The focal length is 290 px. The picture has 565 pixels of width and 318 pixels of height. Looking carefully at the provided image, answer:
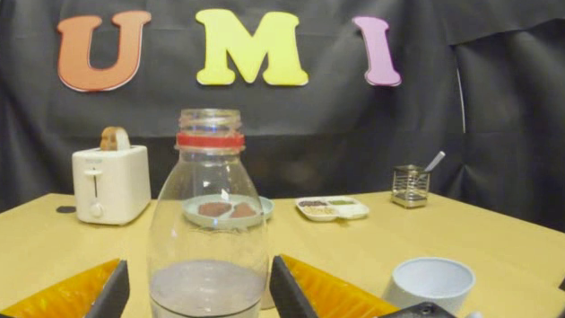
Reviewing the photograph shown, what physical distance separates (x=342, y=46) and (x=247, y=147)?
0.521m

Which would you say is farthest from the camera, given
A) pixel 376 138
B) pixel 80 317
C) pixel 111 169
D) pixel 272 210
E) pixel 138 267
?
pixel 376 138

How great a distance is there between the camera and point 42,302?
0.235 feet

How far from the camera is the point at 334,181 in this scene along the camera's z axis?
940 millimetres

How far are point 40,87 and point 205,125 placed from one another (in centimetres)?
88.6

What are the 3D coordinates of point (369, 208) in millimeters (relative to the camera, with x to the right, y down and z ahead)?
(219, 135, 689)

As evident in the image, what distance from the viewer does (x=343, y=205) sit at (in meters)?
0.688

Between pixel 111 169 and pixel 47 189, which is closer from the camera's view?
pixel 111 169

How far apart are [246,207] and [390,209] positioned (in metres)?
0.634

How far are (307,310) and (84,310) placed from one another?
87 mm

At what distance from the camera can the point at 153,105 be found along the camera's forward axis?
2.496ft

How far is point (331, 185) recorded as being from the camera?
0.936 m

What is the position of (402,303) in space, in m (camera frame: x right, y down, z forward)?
(0.100, 0.121, 0.185)

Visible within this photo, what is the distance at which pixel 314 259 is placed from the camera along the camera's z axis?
42.3cm

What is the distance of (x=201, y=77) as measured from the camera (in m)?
0.803

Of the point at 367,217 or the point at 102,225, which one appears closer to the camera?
the point at 102,225

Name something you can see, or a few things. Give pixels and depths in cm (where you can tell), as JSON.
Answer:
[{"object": "white cup", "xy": [430, 284]}, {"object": "clear plastic bottle", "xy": [207, 257]}, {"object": "small divided dish", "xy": [331, 207], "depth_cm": 65.9}, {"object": "plate", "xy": [229, 210], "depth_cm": 12.5}, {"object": "wire holder", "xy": [410, 185]}, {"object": "white toaster", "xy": [110, 182], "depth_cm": 47.0}]

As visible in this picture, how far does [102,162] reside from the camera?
0.462m
